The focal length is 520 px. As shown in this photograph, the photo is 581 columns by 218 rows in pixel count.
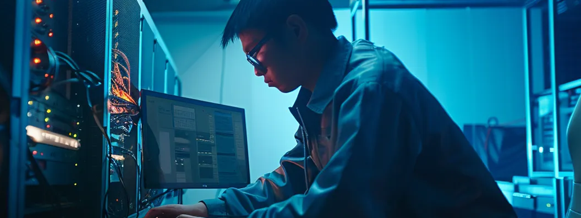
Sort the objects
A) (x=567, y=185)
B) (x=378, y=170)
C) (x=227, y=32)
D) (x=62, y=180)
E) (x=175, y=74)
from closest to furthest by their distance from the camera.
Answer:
(x=378, y=170) < (x=62, y=180) < (x=227, y=32) < (x=567, y=185) < (x=175, y=74)

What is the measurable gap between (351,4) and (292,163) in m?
2.28

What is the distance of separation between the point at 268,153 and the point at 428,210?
293 cm

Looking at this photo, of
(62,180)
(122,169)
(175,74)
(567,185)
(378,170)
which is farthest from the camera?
(175,74)

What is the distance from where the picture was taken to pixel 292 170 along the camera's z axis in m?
1.55

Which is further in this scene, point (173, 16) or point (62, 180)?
point (173, 16)

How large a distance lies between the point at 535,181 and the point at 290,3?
2428 mm

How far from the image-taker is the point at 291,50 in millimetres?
1277

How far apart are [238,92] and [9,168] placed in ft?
10.9

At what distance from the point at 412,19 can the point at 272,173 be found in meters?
2.80

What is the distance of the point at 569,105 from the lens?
116 inches

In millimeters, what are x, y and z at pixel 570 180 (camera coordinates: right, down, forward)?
(1401, 362, 2859)

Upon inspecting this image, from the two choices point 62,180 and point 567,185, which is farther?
point 567,185

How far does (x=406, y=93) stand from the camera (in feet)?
3.27

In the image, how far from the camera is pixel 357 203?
0.86m

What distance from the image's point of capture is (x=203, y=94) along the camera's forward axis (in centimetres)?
401

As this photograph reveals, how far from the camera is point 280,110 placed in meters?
3.96

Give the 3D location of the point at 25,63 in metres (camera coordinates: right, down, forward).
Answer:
(-0.39, -0.07, 0.72)

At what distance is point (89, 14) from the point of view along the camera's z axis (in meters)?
1.29

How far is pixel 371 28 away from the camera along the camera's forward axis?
13.1ft

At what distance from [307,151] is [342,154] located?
0.48 meters

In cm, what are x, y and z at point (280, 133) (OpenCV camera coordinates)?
(-8, 18, 393)

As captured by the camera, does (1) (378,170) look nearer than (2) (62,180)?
Yes
